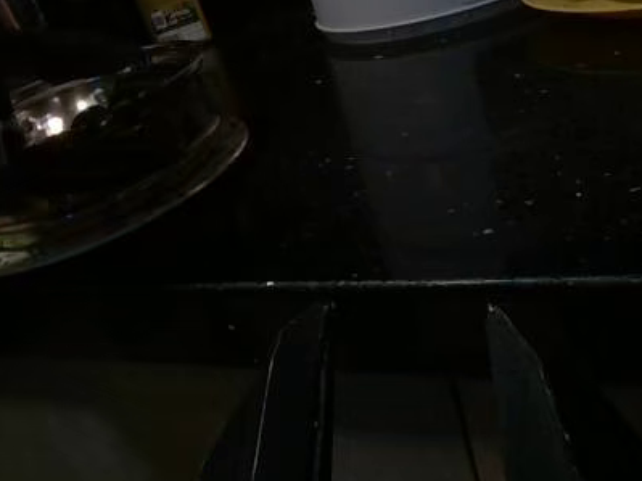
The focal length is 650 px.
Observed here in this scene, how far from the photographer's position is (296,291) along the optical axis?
240 millimetres

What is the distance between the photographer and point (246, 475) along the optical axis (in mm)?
70

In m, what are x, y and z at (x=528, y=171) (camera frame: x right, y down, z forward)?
(0.087, -0.029, 0.265)

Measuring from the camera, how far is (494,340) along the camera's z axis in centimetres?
10.1

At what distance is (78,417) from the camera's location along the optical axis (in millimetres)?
421

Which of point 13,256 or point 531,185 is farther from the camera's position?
point 13,256

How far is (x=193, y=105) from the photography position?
35.6cm

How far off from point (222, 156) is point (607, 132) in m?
0.198

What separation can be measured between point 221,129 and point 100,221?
0.091 m

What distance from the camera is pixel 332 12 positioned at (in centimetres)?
56.7

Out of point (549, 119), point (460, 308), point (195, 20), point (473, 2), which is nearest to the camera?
point (460, 308)

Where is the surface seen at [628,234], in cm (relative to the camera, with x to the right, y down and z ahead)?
(10.1, -0.2, 20.7)

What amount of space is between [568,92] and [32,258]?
279mm

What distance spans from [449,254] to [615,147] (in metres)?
0.095

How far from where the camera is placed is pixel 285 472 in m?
0.070

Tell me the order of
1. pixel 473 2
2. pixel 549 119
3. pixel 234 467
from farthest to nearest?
pixel 473 2
pixel 549 119
pixel 234 467

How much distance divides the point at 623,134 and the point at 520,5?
0.928 feet

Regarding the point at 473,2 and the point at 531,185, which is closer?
the point at 531,185

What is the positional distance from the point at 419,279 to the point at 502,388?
12.4 centimetres

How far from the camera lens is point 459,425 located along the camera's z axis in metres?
0.287

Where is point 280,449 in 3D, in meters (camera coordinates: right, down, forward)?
(-0.004, 0.023, 0.072)

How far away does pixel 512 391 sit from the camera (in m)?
0.091

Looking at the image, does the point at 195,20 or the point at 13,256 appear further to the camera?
the point at 195,20
